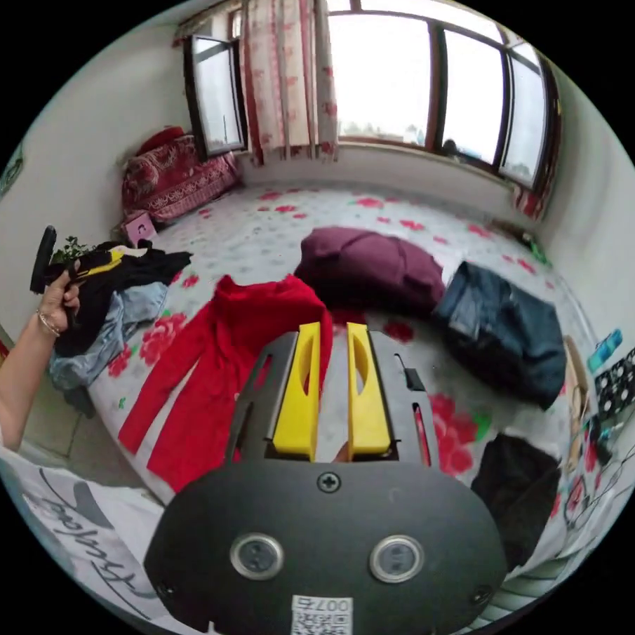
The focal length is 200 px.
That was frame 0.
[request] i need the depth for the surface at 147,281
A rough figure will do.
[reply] approximately 0.7 metres
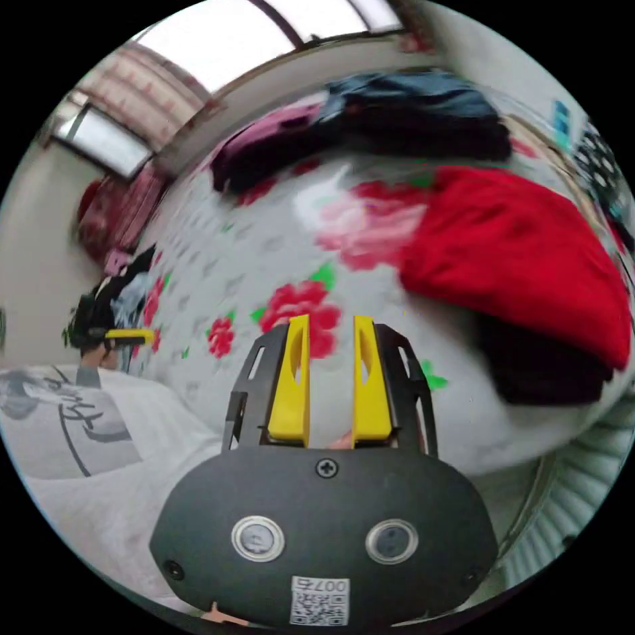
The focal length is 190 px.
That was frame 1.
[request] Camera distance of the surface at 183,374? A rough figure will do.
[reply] approximately 0.4 metres
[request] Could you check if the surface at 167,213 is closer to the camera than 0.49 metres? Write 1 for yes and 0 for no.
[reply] 0
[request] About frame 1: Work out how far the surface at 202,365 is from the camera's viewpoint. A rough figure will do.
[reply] approximately 0.4 metres
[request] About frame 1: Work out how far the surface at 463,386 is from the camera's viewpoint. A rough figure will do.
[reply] approximately 0.2 metres
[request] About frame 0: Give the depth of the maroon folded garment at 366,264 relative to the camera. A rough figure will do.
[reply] approximately 0.6 metres
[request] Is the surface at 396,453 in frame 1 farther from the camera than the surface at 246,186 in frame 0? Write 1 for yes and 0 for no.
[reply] 0
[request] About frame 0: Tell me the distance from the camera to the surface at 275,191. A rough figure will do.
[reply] approximately 1.7 metres
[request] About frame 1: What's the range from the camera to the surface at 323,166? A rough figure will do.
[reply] approximately 0.4 metres
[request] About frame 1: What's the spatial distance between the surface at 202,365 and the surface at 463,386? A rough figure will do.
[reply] approximately 0.5 metres
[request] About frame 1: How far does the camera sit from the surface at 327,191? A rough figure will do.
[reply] approximately 0.4 metres
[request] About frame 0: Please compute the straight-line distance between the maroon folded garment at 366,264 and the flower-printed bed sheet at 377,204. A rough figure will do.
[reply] approximately 1.1 metres
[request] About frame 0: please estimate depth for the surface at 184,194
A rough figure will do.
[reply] approximately 1.4 metres
